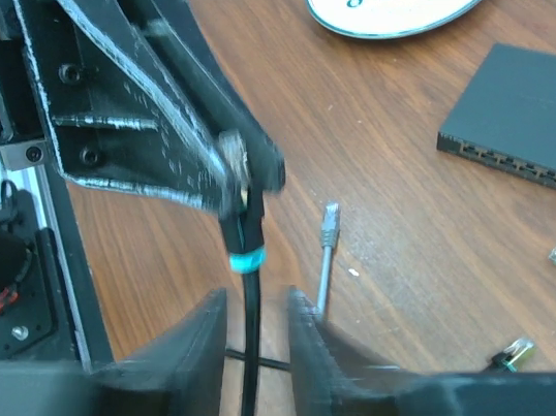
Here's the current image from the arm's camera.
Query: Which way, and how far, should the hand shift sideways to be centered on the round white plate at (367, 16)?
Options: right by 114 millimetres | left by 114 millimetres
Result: right by 114 millimetres
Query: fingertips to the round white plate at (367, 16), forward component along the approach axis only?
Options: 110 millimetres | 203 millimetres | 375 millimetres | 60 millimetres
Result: 375 millimetres
